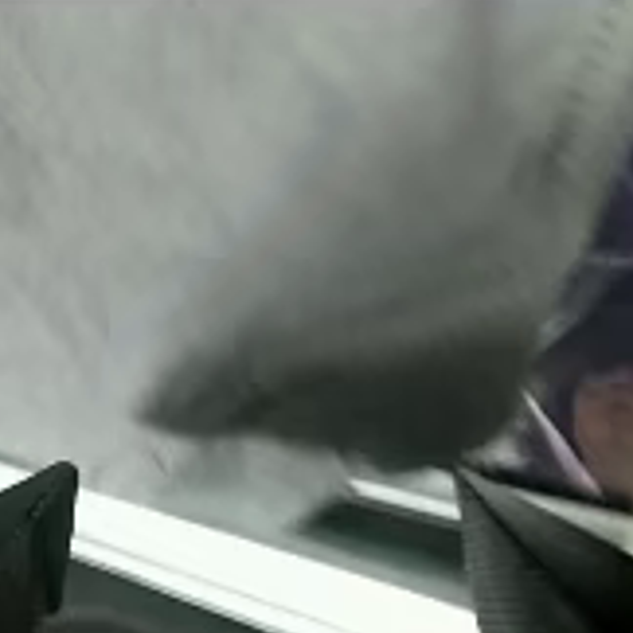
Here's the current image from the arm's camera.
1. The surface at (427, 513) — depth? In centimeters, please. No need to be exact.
21 cm.
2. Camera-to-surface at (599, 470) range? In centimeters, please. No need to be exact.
18 cm.
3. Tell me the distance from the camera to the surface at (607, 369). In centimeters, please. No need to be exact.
16 cm.
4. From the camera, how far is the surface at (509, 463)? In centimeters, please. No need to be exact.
19 cm.
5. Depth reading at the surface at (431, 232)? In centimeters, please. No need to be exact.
16 cm.
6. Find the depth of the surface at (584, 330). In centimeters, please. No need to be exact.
16 cm.
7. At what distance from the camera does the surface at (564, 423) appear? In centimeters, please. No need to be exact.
18 cm.
